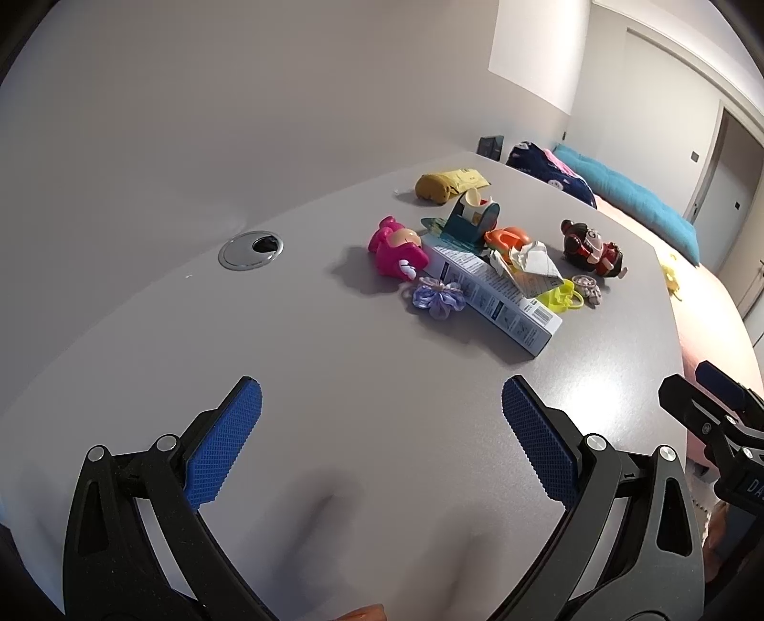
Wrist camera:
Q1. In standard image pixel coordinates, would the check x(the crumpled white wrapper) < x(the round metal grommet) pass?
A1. no

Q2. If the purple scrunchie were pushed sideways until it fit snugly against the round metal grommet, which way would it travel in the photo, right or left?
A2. left

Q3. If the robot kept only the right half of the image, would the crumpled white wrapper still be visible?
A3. yes

